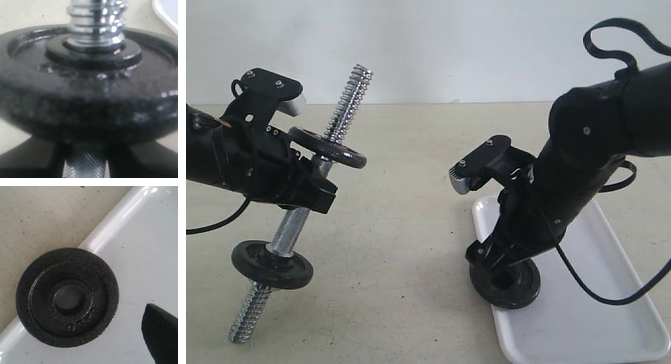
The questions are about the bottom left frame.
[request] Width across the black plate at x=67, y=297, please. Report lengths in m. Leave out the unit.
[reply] 0.088
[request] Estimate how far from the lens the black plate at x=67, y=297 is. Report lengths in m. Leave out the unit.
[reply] 0.173
